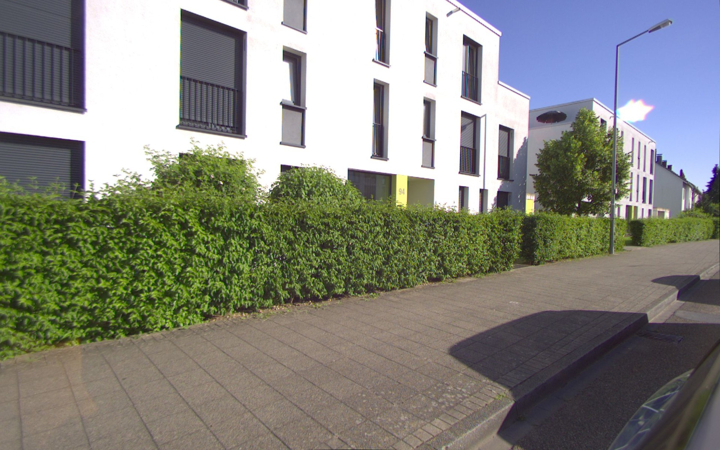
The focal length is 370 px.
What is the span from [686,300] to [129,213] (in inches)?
378

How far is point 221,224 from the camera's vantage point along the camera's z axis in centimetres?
462

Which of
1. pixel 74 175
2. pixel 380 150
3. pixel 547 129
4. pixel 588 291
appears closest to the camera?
pixel 74 175

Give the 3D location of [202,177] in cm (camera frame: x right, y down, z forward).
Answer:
(-223, -61, 542)

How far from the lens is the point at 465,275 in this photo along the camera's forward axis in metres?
8.63

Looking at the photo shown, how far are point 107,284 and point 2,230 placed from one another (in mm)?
976

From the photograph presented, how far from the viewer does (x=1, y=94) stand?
19.9 ft

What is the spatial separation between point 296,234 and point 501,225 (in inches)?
230

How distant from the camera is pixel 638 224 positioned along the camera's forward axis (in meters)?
20.2

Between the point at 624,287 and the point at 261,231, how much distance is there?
7.48 meters

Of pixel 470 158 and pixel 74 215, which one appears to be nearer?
pixel 74 215

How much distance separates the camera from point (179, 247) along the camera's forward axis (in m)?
4.26

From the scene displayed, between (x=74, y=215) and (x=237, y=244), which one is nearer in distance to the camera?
(x=74, y=215)

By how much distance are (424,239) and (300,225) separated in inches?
114

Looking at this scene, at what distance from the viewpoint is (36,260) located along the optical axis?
336cm

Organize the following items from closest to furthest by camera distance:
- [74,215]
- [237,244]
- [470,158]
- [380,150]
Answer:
[74,215], [237,244], [380,150], [470,158]

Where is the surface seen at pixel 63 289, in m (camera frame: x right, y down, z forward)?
(-2.89, 0.65, 3.68)

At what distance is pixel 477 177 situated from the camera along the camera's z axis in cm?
1516

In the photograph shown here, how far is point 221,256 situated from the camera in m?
4.64

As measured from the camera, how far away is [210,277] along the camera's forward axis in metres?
4.63

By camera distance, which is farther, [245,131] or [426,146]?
[426,146]

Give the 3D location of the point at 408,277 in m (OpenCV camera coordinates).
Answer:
(1.01, 1.02, 7.02)

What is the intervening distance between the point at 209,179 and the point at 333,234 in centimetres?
203
